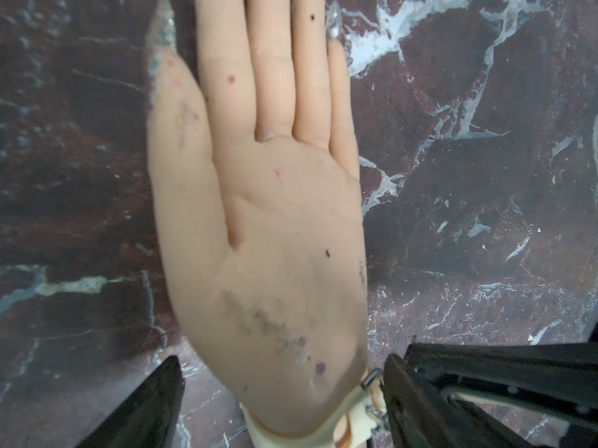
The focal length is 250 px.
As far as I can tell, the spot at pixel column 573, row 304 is 28.9 centimetres from the camera.
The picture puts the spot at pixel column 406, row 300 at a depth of 16.9 centimetres.
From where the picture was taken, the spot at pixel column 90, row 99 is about 8.0 centimetres away.
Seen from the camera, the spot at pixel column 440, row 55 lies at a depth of 14.8 centimetres.
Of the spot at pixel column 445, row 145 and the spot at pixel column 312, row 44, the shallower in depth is the spot at pixel column 312, row 44.
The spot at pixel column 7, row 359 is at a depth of 8.0 centimetres.
